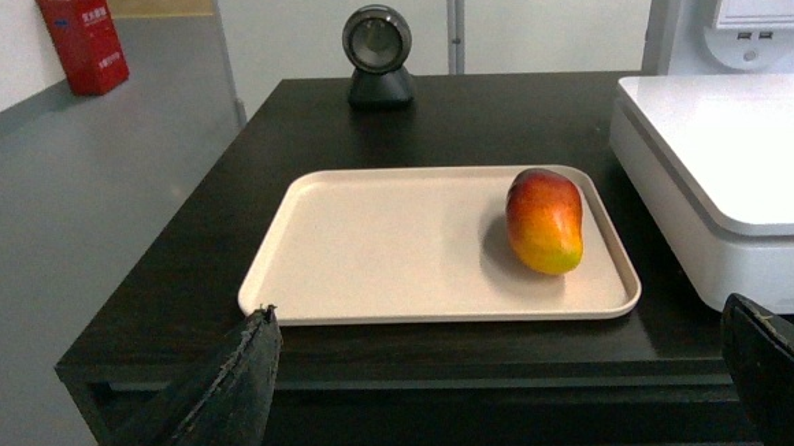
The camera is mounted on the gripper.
- farther from viewpoint the black bench vs the flat beige tray: black bench
- the oval red-and-yellow mango range from camera (centimeters): 42.4
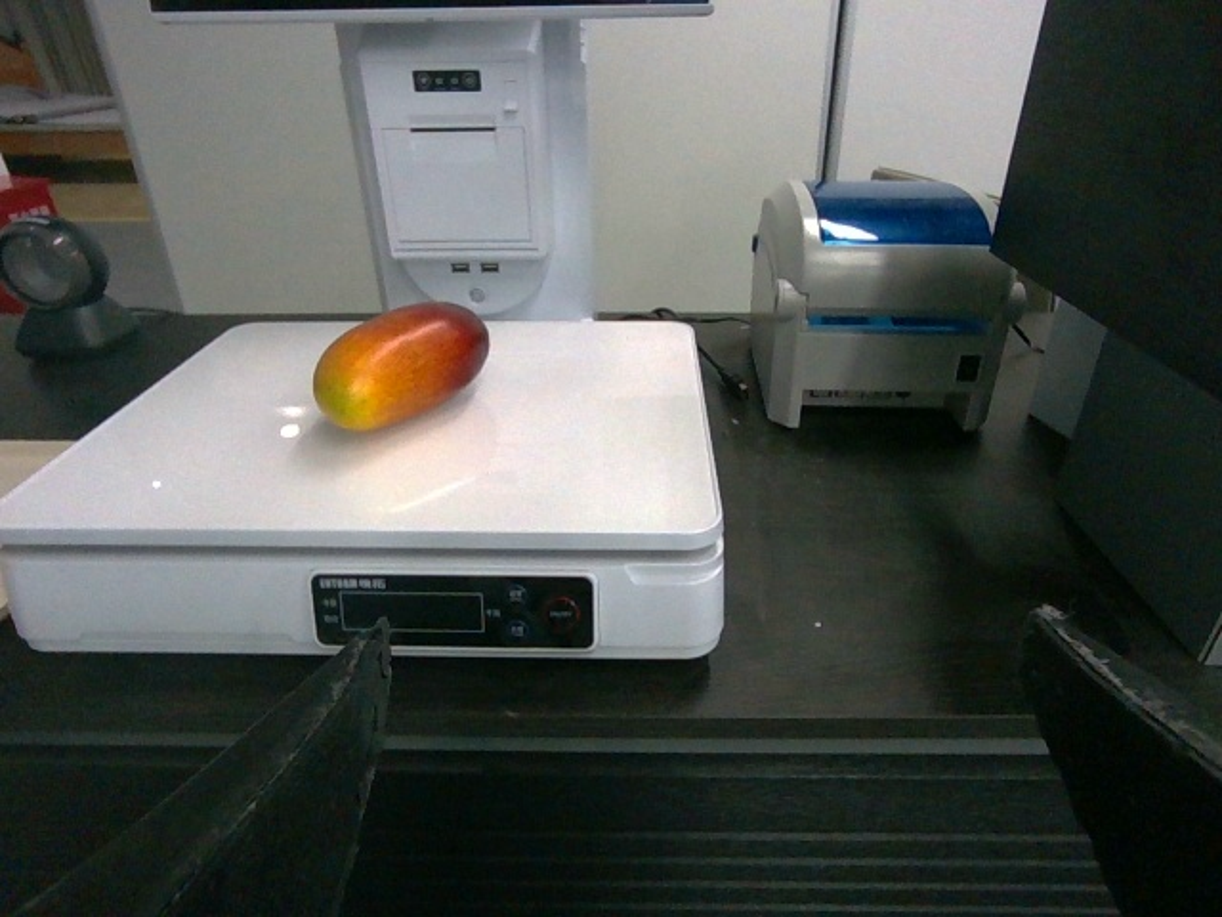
- farther from viewpoint the blue-topped label printer vs the dark red mango: blue-topped label printer
